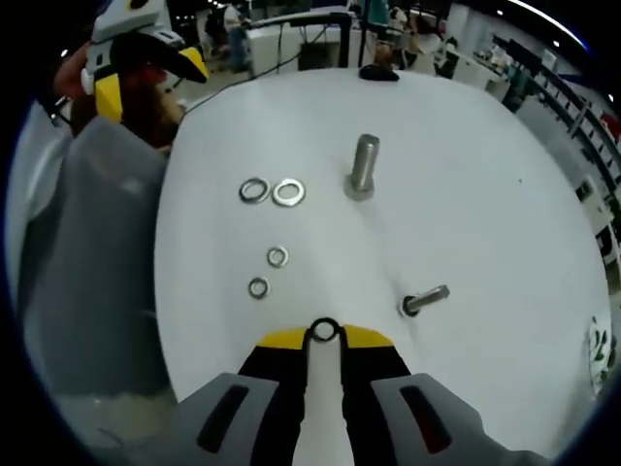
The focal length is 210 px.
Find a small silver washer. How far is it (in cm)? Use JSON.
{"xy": [292, 201], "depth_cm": 20.6}
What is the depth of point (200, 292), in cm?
16.4
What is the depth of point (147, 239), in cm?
20.4
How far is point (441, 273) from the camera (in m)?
0.171
